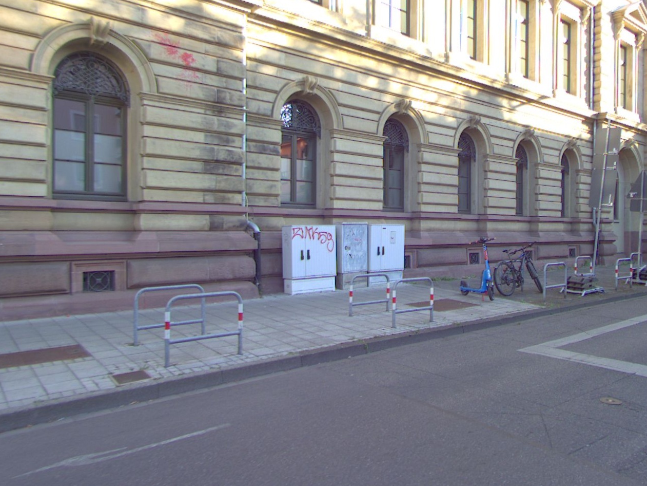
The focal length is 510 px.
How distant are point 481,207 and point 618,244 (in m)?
8.00

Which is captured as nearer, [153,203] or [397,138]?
[153,203]

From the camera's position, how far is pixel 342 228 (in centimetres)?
1125

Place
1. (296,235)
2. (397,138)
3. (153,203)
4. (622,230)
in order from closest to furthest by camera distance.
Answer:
(153,203) < (296,235) < (397,138) < (622,230)

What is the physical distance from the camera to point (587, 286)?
1151 cm

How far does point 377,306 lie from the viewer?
9.13 m

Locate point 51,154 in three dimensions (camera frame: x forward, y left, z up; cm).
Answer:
(850, 436, 137)

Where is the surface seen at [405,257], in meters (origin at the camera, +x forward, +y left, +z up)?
(13.38, -2.19, -0.36)

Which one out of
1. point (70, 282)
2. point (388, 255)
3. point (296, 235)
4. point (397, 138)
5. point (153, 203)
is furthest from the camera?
point (397, 138)

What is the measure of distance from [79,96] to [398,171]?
8220 mm

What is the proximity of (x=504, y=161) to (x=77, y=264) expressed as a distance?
1245 cm

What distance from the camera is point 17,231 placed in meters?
7.93

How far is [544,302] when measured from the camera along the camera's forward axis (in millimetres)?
9821

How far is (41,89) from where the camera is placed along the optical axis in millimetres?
8057

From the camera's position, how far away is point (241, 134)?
10151 millimetres

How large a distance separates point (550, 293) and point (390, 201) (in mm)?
4799

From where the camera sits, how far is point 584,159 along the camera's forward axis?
745 inches

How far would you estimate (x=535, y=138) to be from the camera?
16.9 metres

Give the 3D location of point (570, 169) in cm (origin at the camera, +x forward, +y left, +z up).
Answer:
(1911, -963, 274)

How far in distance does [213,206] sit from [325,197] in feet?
10.8

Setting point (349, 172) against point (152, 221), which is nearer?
point (152, 221)

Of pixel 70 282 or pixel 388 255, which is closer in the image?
pixel 70 282

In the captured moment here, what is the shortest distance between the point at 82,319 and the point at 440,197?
375 inches
